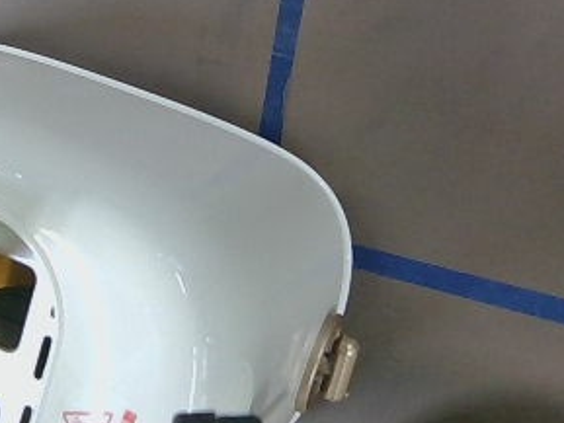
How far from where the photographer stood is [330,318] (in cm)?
33.9

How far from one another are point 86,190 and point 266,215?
0.238 feet

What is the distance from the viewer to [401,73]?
1.192 feet

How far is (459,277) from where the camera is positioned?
37.5cm

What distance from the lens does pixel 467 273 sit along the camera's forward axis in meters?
0.373

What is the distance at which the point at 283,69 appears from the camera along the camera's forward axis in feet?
1.234

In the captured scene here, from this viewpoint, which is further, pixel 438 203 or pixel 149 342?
pixel 438 203

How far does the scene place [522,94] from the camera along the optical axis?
0.353 metres

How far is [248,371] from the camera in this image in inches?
9.93

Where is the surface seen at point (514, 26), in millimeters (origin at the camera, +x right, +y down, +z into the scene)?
(86, -70, 348)

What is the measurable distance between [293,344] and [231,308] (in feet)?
0.202

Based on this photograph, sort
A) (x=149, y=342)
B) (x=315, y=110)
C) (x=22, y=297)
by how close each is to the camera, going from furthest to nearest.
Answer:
1. (x=315, y=110)
2. (x=22, y=297)
3. (x=149, y=342)

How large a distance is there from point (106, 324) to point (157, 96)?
16.3 cm

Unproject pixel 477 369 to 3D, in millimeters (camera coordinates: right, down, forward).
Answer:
(77, 63, 381)

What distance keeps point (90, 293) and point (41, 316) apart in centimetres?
2.1

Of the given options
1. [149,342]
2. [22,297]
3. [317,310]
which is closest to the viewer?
[149,342]

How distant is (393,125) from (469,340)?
0.299ft

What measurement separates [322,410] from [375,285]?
0.205 ft

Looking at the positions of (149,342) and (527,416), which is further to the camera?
(527,416)

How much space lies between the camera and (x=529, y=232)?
36.3 cm

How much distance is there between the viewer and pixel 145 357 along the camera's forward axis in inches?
9.23

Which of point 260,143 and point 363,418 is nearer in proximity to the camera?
point 260,143

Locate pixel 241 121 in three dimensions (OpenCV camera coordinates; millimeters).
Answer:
(-17, -38, 386)
